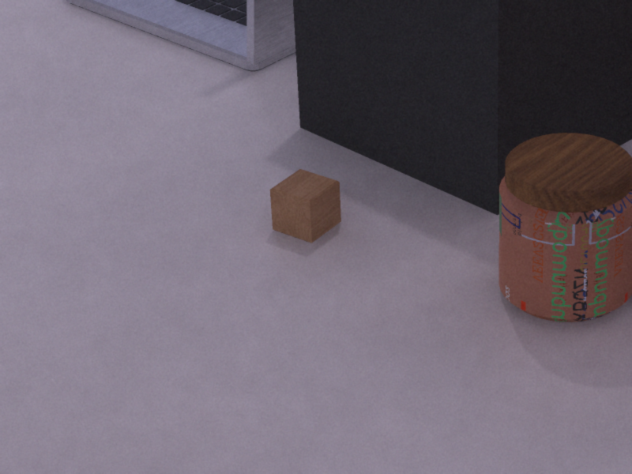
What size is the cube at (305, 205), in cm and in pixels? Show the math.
Real size ~ 5.2 cm
Opposite edges: (304, 170), (307, 241)
Size in pixels = sqrt((307 - 304)**2 + (241 - 170)**2) = 71 px
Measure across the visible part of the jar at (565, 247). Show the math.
Real size ~ 12.1 cm
Opposite edges: (565, 133), (565, 321)
Size in pixels = 321 - 133 = 188 px
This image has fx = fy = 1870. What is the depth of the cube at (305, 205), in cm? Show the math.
Depth = focal length * real size / size in pixels = 1870 * 5.2 / 71 = 137.0 cm
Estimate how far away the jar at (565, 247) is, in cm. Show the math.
Depth = focal length * real size / size in pixels = 1870 * 12.1 / 188 = 120.4 cm
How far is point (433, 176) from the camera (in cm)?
133.4
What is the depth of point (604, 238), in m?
1.15
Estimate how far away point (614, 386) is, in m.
1.12
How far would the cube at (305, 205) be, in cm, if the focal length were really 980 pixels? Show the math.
Depth = focal length * real size / size in pixels = 980 * 5.2 / 71 = 71.8 cm
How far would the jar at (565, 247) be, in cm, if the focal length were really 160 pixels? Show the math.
Depth = focal length * real size / size in pixels = 160 * 12.1 / 188 = 10.3 cm
